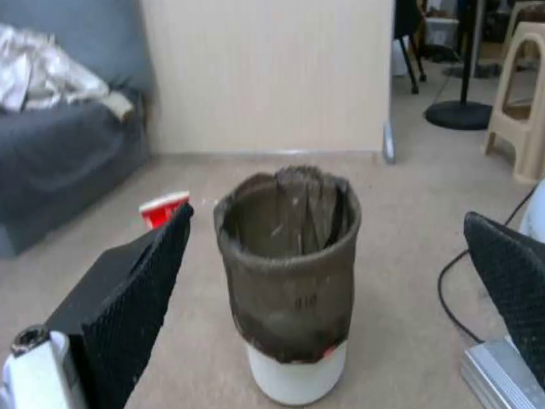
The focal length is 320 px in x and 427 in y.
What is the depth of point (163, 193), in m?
1.279
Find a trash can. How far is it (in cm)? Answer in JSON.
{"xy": [287, 226], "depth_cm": 67.6}
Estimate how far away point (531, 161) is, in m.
1.161
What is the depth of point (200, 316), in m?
0.748
